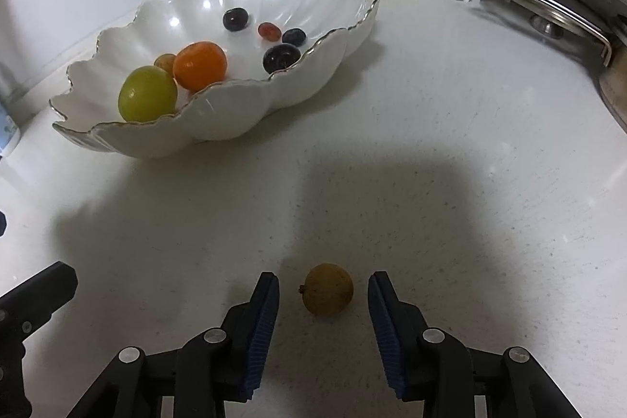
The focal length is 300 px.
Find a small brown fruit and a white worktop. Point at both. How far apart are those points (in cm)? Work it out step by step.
Small brown fruit: at (329, 289), depth ≈ 11.8 cm
White worktop: at (488, 230), depth ≈ 14.2 cm
Difference across the image ≈ 8.9 cm
Depth difference = 14.2 − 11.8 = 2.4 cm
Total distance = √(difference across the image² + depth difference²) = √(8.9² + 2.4²) = 9.2 cm
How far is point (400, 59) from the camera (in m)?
0.23
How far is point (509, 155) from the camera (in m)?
0.17
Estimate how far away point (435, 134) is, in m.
0.18
